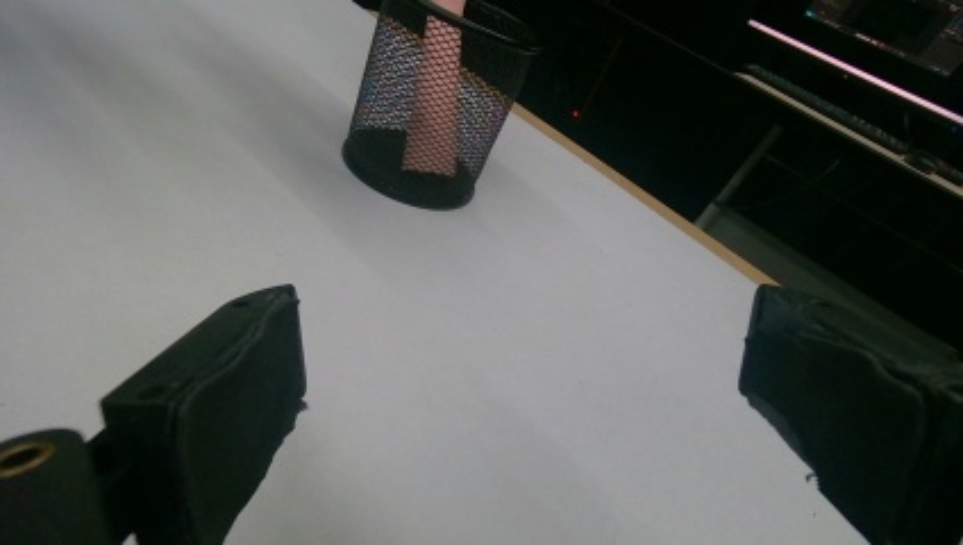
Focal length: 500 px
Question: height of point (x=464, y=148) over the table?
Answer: 3.9 cm

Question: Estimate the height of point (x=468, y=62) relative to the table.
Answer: 8.3 cm

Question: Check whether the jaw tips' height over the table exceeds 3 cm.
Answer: yes

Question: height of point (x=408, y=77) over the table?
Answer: 6.5 cm

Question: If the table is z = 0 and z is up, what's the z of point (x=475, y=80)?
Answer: 7.6 cm

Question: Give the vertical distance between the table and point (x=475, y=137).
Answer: 4.7 cm

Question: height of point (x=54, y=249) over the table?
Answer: 0.0 cm

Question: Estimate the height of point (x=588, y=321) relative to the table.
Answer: 0.0 cm

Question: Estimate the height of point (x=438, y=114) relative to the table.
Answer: 5.3 cm

